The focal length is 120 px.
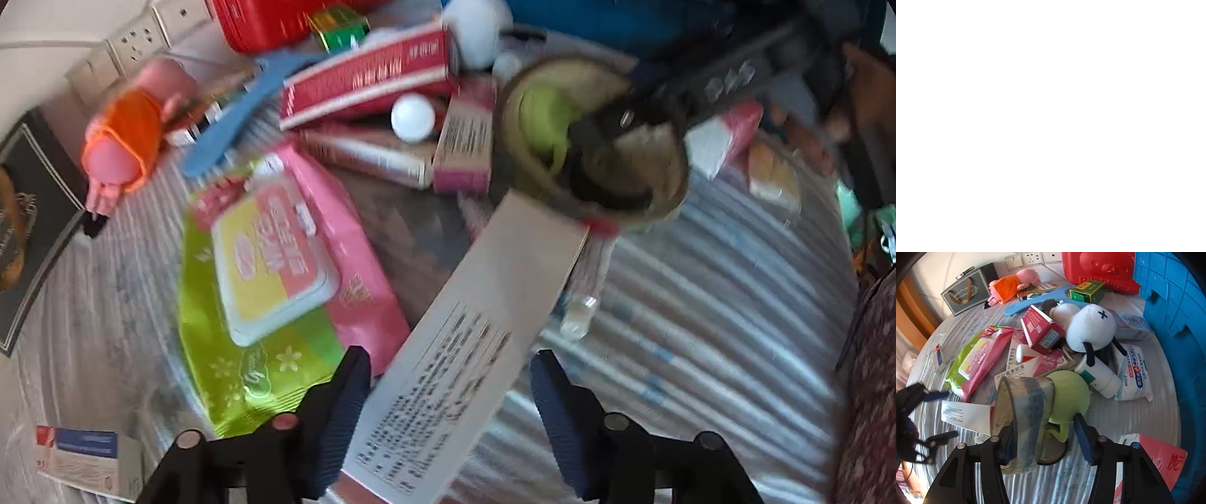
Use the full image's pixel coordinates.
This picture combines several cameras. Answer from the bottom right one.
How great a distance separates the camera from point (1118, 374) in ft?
0.48

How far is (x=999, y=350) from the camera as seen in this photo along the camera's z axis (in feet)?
0.69

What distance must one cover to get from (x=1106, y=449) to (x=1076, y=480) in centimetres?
8.2

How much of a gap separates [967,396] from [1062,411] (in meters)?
0.17

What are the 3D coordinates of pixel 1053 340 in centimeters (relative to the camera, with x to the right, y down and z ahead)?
(0.6, -5.9, 15.2)

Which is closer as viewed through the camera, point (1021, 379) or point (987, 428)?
point (1021, 379)

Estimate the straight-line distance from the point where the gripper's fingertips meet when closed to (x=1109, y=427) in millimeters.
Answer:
77

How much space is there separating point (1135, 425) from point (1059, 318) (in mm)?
195

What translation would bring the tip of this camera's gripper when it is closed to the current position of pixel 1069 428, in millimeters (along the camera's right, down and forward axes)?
(24, 18, 8)

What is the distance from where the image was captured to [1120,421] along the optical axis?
130mm

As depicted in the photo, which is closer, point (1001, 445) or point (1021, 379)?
point (1001, 445)

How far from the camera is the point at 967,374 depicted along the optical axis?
18.5 cm

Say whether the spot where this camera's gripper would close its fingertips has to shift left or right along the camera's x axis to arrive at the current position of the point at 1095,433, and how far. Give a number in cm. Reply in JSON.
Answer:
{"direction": "right", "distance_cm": 3.5}

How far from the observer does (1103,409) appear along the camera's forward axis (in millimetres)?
141

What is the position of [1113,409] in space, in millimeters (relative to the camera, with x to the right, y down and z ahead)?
(85, 33, 139)

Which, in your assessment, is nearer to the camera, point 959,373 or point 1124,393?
point 1124,393

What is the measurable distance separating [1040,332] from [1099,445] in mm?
140

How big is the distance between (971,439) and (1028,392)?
0.466 feet

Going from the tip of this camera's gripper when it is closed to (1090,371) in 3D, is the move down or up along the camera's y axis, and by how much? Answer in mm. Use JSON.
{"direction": "up", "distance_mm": 51}

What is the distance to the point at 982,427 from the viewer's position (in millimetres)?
129

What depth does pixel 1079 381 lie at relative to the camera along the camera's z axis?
12.3 centimetres

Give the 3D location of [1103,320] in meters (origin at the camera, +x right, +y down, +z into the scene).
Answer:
(0.060, -0.070, 0.110)

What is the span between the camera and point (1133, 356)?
0.15 metres

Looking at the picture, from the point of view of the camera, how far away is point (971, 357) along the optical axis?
0.661ft

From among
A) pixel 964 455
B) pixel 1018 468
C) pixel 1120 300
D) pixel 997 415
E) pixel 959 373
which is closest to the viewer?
pixel 964 455

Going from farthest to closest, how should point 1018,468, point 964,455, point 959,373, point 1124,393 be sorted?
point 959,373
point 1124,393
point 1018,468
point 964,455

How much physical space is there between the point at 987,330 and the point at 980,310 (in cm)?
24.7
